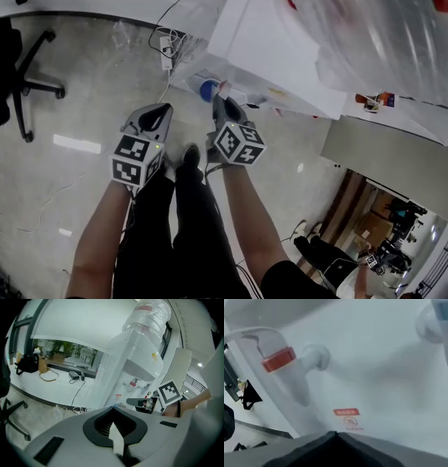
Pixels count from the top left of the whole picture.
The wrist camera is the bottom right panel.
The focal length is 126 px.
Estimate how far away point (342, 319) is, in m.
0.096
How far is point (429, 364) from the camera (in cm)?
8.7
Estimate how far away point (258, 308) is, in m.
0.105
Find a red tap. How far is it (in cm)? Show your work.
Location: (285, 359)
Endpoints: (263, 367), (293, 352)
Apparent size = √((293 - 263)² + (367 - 352)²) = 34 px
Physical size ≈ 2.3 cm
Depth = focal length · physical size / apparent size = 126 · 2.3 / 34 = 8.5 cm
